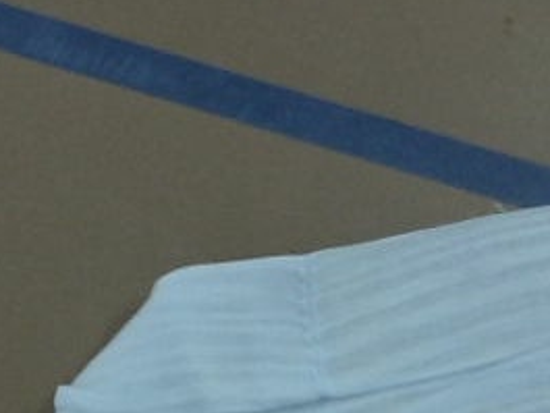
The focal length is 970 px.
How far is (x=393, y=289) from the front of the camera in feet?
0.595

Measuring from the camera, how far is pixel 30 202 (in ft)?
0.572

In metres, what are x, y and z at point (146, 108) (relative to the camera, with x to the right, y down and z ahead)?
(-0.024, -0.019, 0.186)

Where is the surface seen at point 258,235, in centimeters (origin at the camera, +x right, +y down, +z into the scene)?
(-0.3, 0.5, 18.1)

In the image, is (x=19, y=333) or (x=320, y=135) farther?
(x=320, y=135)

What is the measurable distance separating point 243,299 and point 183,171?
0.090 ft

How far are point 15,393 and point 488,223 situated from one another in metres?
0.093

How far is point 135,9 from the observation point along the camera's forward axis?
193 mm

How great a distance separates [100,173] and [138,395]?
0.043 m

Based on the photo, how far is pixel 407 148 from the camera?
0.193 metres

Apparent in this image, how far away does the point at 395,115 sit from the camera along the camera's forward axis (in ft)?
0.642

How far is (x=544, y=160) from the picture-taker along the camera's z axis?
0.198m

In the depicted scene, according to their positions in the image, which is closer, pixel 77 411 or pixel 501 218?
pixel 77 411

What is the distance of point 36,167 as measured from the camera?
0.177 m

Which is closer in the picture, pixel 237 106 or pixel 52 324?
pixel 52 324

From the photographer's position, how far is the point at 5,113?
18.0 cm

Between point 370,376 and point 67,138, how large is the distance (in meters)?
0.071

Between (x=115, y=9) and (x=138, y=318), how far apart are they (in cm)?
6.3

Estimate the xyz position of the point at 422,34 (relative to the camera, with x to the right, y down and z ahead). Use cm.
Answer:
(2.8, -3.3, 20.3)

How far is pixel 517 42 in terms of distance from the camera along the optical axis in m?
0.207

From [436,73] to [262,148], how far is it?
0.039 meters
